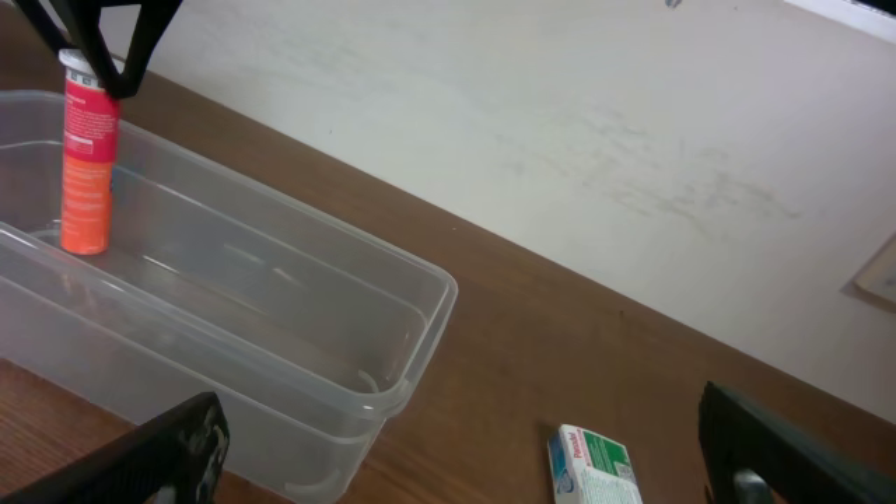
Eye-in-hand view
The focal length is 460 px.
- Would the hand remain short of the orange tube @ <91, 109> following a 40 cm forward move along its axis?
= no
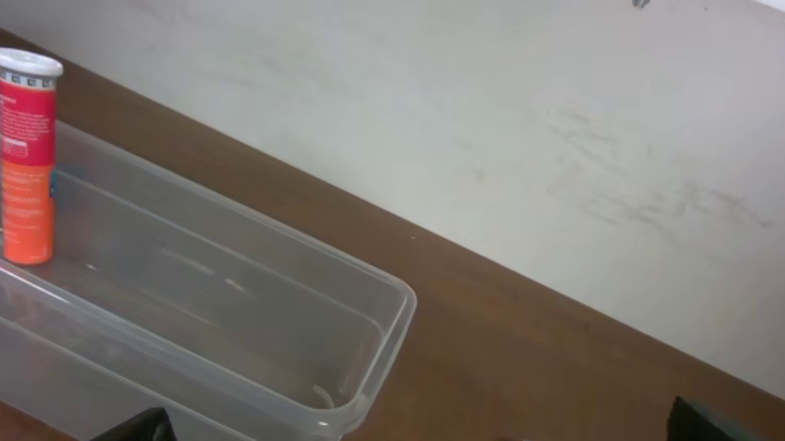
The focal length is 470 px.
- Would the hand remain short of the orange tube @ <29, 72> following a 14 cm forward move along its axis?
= yes
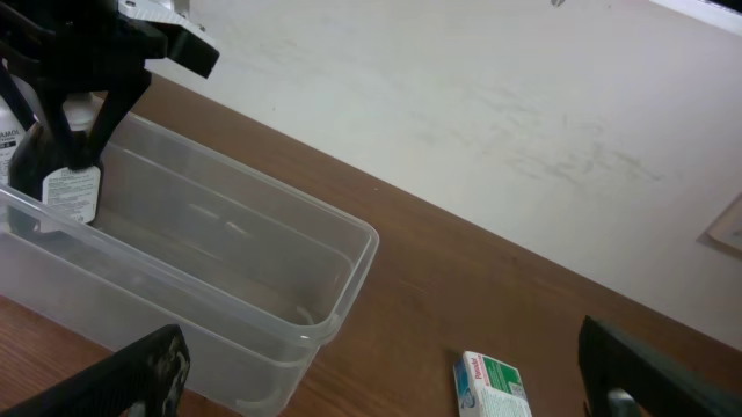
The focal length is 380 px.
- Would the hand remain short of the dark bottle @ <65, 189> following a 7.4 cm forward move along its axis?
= yes
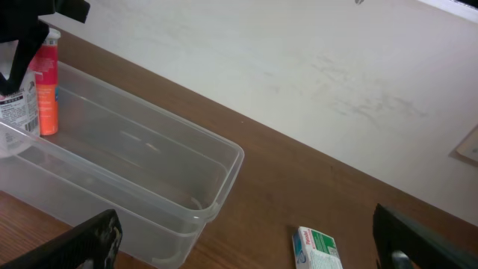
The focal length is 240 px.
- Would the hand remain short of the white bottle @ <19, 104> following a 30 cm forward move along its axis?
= no
